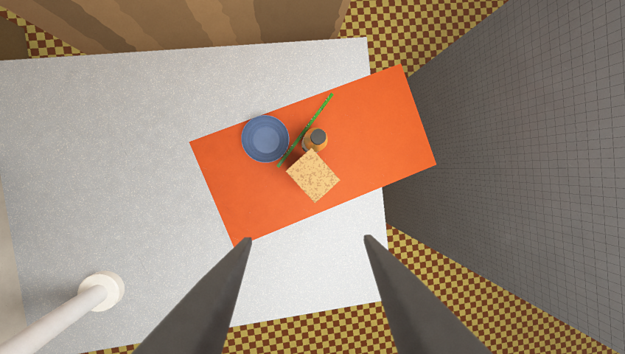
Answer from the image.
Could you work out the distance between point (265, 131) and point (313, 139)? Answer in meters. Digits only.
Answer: 0.18
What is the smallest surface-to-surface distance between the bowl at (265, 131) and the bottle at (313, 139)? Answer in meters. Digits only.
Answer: 0.03
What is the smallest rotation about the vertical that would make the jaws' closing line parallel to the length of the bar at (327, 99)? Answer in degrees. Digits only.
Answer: 52
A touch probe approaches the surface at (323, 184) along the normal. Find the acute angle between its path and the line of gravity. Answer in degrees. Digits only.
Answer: 0
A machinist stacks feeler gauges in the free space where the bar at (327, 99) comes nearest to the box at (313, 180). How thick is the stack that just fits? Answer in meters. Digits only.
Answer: 0.02
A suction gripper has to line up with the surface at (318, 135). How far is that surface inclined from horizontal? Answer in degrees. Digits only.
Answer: 0
